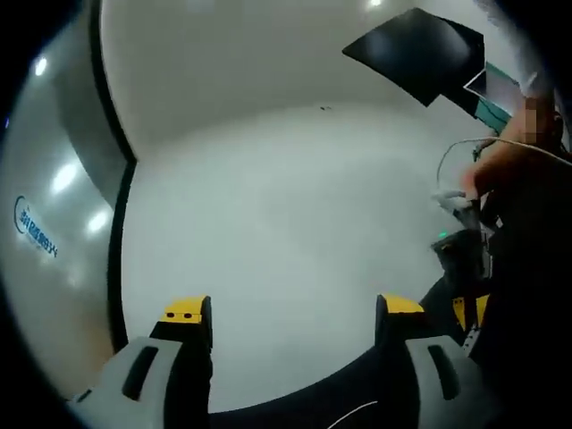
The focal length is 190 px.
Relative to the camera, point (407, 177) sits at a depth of 96.1cm.
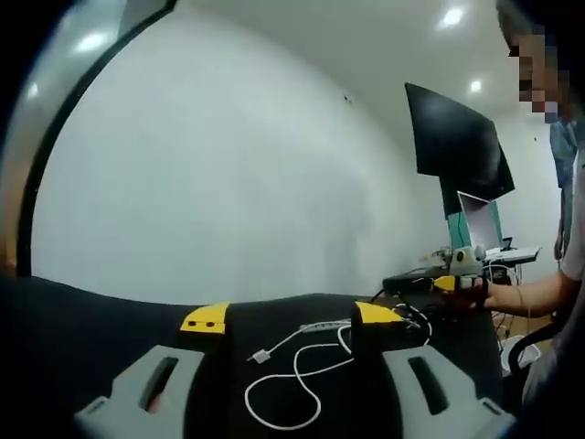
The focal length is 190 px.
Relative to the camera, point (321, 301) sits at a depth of 66.2cm.
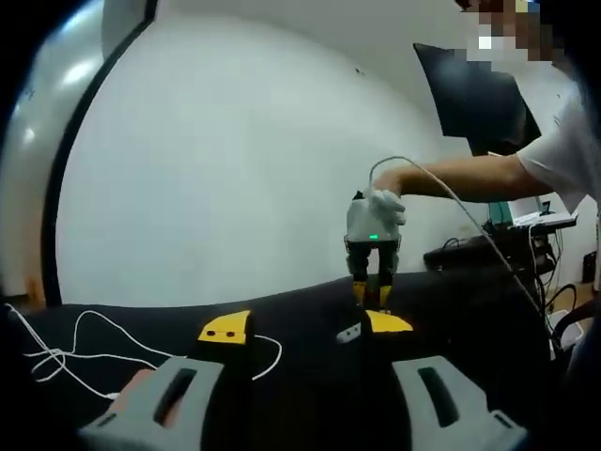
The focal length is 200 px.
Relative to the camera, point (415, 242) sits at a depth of 117.1cm.
